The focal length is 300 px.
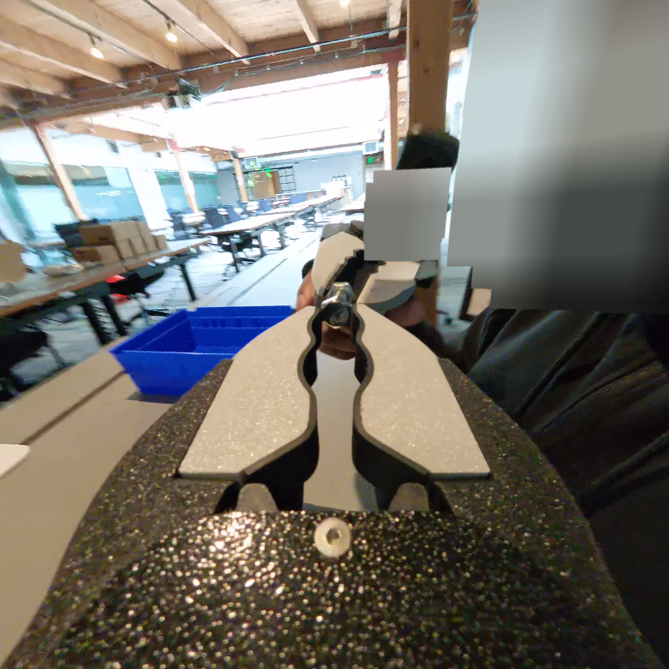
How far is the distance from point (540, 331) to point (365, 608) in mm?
276

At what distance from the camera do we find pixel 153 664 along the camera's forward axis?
38 mm

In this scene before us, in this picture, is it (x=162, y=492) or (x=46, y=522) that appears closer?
(x=162, y=492)

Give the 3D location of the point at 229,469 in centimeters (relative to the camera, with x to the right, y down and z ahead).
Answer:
(-2.2, 2.9, 6.4)

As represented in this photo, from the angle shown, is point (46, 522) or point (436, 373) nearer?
point (436, 373)

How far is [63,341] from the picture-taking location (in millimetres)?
3067

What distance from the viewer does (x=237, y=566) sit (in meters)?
0.05

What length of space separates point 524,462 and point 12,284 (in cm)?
243.9

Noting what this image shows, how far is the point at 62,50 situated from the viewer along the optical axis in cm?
441.7

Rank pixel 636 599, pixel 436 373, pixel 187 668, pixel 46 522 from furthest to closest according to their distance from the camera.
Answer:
pixel 46 522 > pixel 636 599 > pixel 436 373 > pixel 187 668

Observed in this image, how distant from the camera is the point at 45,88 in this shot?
5.01m

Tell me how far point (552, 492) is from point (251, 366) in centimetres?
8.1

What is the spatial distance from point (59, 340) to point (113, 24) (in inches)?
166.62

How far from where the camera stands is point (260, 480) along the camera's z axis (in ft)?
0.21

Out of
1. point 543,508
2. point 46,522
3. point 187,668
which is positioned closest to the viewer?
point 187,668

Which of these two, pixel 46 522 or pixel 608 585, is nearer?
pixel 608 585

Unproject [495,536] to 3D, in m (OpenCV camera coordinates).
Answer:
(0.029, 0.037, 0.054)

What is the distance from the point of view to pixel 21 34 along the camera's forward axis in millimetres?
3972

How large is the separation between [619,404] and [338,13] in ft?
21.27

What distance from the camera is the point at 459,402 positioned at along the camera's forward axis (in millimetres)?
82

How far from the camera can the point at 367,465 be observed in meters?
0.07

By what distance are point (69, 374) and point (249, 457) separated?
0.87 metres

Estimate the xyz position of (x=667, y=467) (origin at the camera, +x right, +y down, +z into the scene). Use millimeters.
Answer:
(161, 64, 142)
